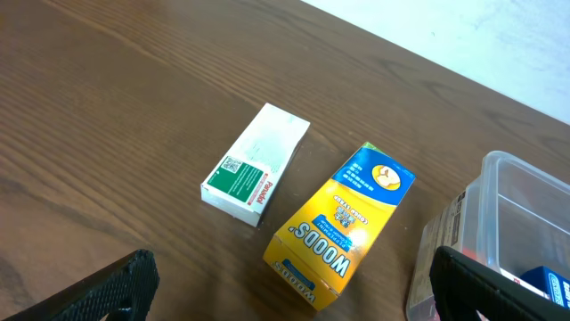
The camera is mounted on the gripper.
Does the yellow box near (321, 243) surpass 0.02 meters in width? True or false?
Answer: True
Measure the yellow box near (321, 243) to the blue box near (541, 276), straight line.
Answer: About 0.189 meters.
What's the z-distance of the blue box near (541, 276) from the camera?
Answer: 0.232 meters, roughly.
